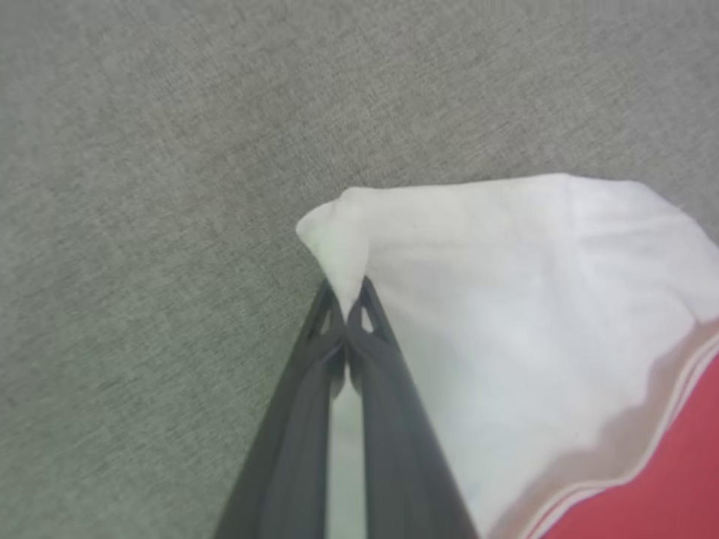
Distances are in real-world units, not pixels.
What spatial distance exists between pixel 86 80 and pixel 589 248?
0.170 meters

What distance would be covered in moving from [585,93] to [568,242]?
53 millimetres

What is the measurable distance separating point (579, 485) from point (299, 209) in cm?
12.7

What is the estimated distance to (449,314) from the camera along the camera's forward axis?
0.117m

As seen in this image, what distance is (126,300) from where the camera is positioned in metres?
0.112

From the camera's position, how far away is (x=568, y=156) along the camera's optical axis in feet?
0.398

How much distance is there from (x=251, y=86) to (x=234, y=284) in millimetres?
63

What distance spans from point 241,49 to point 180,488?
0.138 m

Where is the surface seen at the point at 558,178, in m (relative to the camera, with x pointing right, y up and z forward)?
(0.067, 0.030, 0.120)

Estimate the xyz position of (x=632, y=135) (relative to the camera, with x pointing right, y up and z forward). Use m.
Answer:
(0.096, 0.047, 0.123)

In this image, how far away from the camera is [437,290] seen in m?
0.117

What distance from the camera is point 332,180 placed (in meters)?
0.115

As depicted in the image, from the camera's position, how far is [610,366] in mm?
120

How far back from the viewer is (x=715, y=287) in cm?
12.3

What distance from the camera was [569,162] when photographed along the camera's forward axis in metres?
0.121

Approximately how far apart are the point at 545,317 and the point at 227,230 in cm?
10.4

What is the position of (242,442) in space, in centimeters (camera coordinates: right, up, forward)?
(-3.6, -5.3, 11.4)

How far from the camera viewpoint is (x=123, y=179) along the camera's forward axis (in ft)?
0.368
